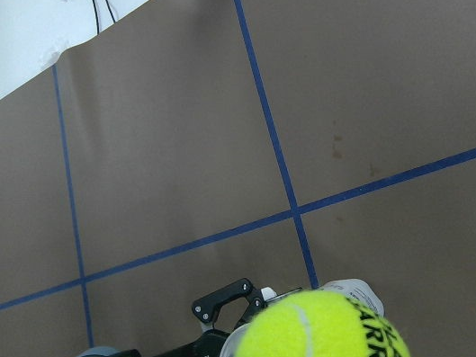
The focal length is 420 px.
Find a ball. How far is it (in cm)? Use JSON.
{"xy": [318, 333], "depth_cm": 12.1}
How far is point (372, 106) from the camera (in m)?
0.47
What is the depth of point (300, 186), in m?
0.49
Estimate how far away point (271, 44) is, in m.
0.53
